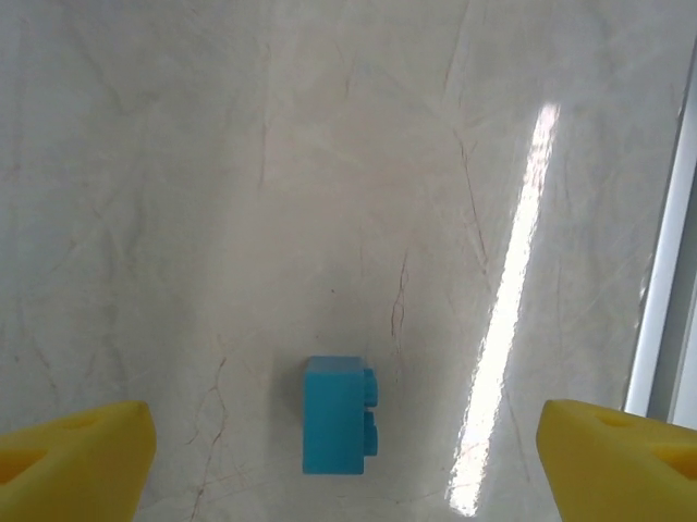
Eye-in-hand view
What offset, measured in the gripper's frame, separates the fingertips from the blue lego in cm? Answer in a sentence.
Relative to the gripper's fingertips, the blue lego is positioned 0.1 cm to the left, 3.3 cm down and 2.8 cm forward.
